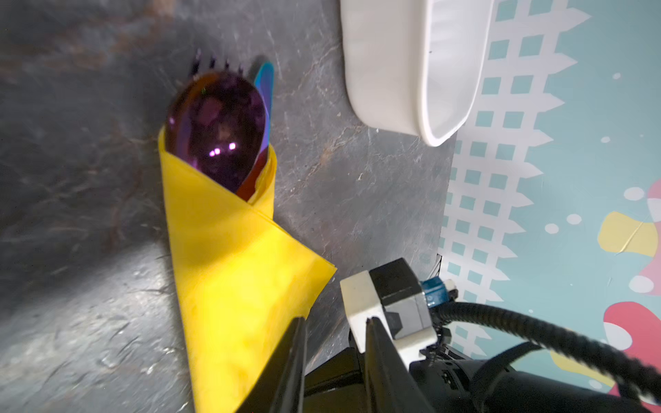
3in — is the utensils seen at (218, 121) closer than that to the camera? No.
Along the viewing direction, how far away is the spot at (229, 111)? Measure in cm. 9.5
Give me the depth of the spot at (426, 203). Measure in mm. 414
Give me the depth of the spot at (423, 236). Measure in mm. 447
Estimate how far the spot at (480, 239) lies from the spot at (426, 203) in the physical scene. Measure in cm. 25.5
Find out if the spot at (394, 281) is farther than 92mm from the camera Yes.
